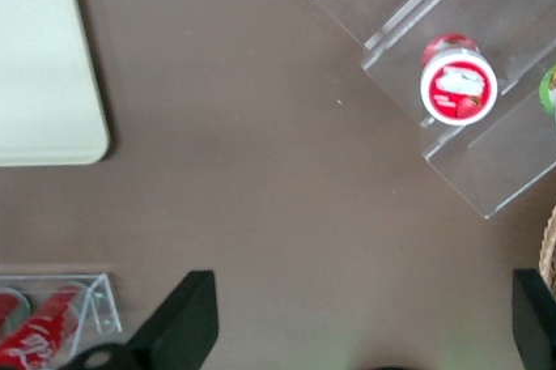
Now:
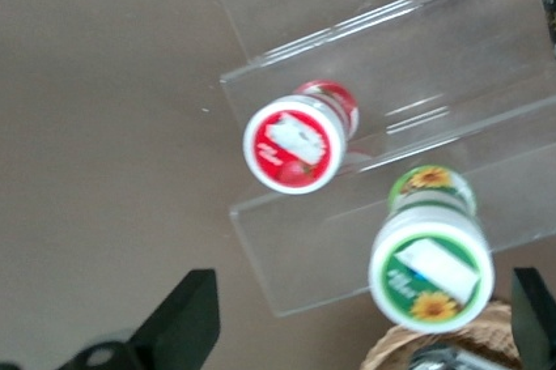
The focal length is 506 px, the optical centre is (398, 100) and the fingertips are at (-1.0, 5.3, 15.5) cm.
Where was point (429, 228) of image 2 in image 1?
out of view
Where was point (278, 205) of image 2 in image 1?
[460, 137]
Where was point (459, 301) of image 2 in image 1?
out of view
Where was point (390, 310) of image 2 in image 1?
out of view
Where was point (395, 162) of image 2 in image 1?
[526, 74]
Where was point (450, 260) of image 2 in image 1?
out of view
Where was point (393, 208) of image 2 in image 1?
[554, 100]
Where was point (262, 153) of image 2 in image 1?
[439, 102]
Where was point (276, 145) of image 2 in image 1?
[448, 92]
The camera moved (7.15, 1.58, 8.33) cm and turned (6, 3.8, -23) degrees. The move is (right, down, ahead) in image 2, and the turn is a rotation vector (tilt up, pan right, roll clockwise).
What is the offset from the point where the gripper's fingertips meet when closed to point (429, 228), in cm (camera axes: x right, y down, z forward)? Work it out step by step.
Same point in image 1: out of view, so can't triangulate
Depth by eye ≈ 21.9 cm
Right of the camera = (x - centre x) × depth / focal length = (429 - 398) × 21.9 / 506 = 1.3 cm
Down from the camera = (y - centre y) × depth / focal length = (228 - 100) × 21.9 / 506 = 5.5 cm
Offset = (right, down, depth) - fingertips = (1.3, 5.5, 21.9) - (-1.0, 5.3, 15.5) = (2.3, 0.2, 6.4) cm
Between the fingers? no
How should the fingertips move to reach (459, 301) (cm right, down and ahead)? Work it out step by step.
Same point in image 1: out of view, so can't triangulate
Depth by eye ≈ 22.3 cm
Right of the camera = (x - centre x) × depth / focal length = (459 - 398) × 22.3 / 506 = 2.7 cm
Down from the camera = (y - centre y) × depth / focal length = (301 - 100) × 22.3 / 506 = 8.9 cm
Offset = (right, down, depth) - fingertips = (2.7, 8.9, 22.3) - (-1.0, 5.3, 15.5) = (3.7, 3.6, 6.8) cm
Between the fingers? no
